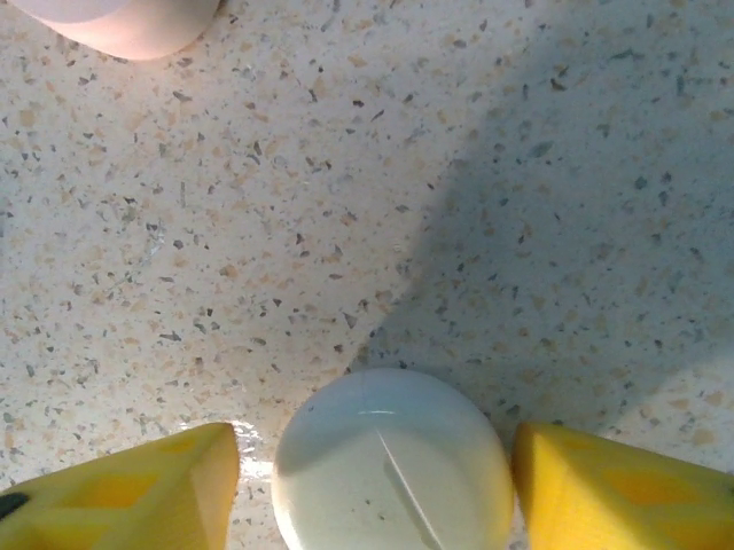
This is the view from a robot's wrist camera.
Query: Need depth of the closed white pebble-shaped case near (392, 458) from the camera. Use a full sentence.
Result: In this image, the depth of the closed white pebble-shaped case near (392, 458) is roughly 8.3 centimeters.
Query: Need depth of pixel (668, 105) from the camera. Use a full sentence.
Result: In this image, the depth of pixel (668, 105) is roughly 8.6 centimeters.
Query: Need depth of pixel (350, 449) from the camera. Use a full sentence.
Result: In this image, the depth of pixel (350, 449) is roughly 8.5 centimeters.
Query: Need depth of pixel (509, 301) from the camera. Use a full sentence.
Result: In this image, the depth of pixel (509, 301) is roughly 9.5 centimeters.
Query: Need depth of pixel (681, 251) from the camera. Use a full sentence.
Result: In this image, the depth of pixel (681, 251) is roughly 8.9 centimeters.
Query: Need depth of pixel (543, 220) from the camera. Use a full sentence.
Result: In this image, the depth of pixel (543, 220) is roughly 9.2 centimeters.
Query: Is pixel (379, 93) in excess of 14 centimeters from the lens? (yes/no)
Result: no
